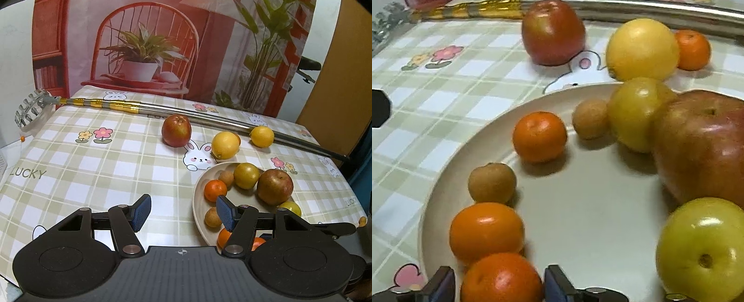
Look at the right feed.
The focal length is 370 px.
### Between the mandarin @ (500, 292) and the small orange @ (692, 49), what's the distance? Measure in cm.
25.3 cm

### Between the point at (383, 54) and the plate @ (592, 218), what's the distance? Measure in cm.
43.9 cm

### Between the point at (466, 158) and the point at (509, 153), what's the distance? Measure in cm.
3.1 cm

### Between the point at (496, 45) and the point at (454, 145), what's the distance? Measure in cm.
17.6 cm

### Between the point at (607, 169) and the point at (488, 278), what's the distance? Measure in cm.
12.5 cm

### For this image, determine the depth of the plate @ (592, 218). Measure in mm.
206 mm

